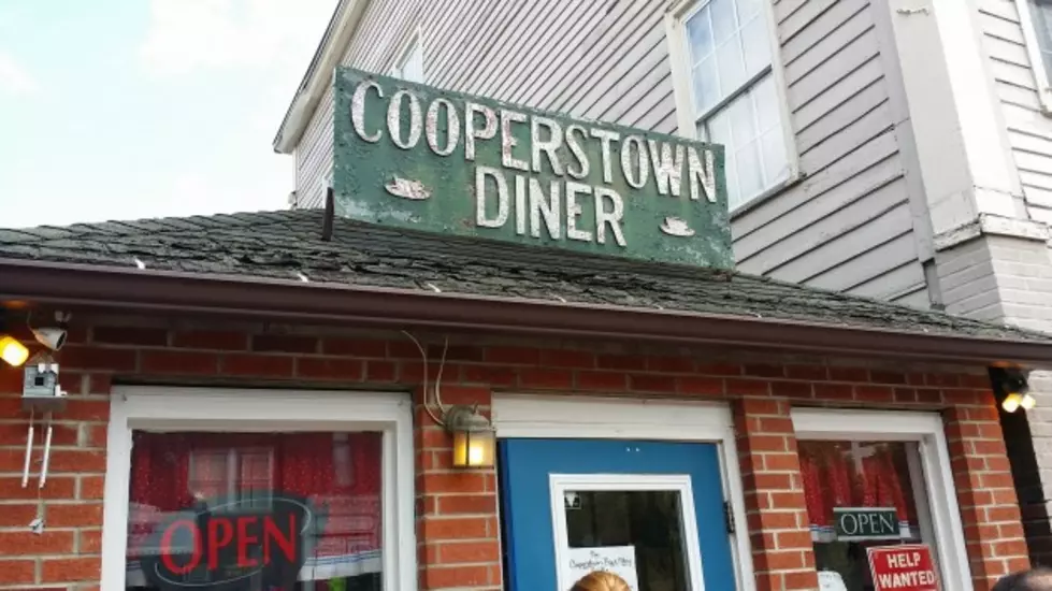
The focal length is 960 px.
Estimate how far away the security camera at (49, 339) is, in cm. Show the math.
Edge pixels: (32, 333), (67, 333)
Real size ≈ 10.4 cm
Apparent size = 67 − 32 = 35 px
Depth = focal length × real size ÷ apparent size = 960 × 10.4 ÷ 35 = 285.3 cm
